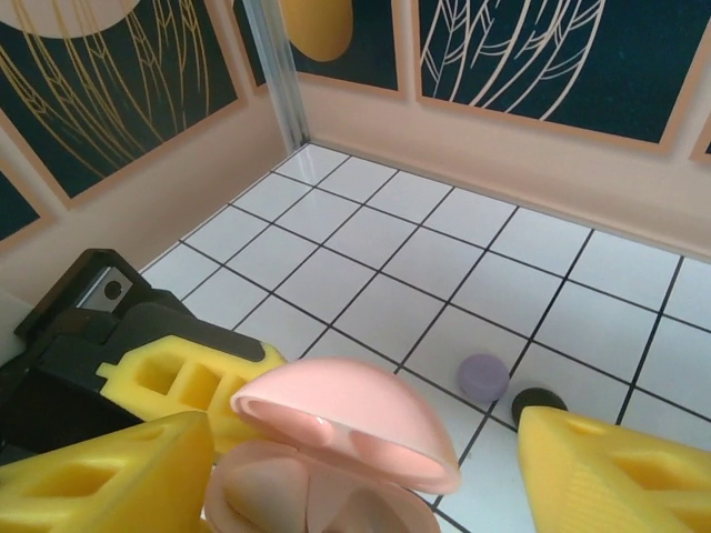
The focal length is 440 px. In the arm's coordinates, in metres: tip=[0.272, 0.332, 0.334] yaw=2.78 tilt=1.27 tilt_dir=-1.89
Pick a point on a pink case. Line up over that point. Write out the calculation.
Pink case: at (267, 495)
Spot straight below the gripper: (364, 433)
Error right in the picture ≈ -0.020 m
Error up in the picture ≈ -0.011 m
Picture right, in the arm's axes = (cos(yaw), sin(yaw)) = (cos(2.78), sin(2.78)) = (-0.935, 0.354)
Picture up, in the arm's axes = (-sin(yaw), cos(yaw)) = (-0.354, -0.935)
Move = error right × picture right + error up × picture up = -0.020 × (-0.935, 0.354) + (-0.011) × (-0.354, -0.935) = (0.023, 0.003) m
Goal = tip + move = (0.272, 0.332) + (0.023, 0.003) = (0.295, 0.335) m
Length of the move = √(0.023² + 0.003²) = 0.023 m
Lined up before moving (within 0.02 m)? 0.023 ≥ 0.02, so no
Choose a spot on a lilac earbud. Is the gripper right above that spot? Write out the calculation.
Lilac earbud: at (483, 378)
Spot straight below the gripper: (364, 433)
Error right in the picture ≈ 0.080 m
Error up in the picture ≈ 0.197 m
Picture right, in the arm's axes = (cos(yaw), sin(yaw)) = (cos(2.78), sin(2.78)) = (-0.935, 0.354)
Picture up, in the arm's axes = (-sin(yaw), cos(yaw)) = (-0.354, -0.935)
Move = error right × picture right + error up × picture up = 0.080 × (-0.935, 0.354) + 0.197 × (-0.354, -0.935) = (-0.145, -0.156) m
Goal = tip + move = (0.272, 0.332) + (-0.145, -0.156) = (0.127, 0.176) m
Length of the move = √((-0.145)² + (-0.156)²) = 0.213 m
Lined up (within 0.02 m)? 0.213 ≥ 0.02, so no
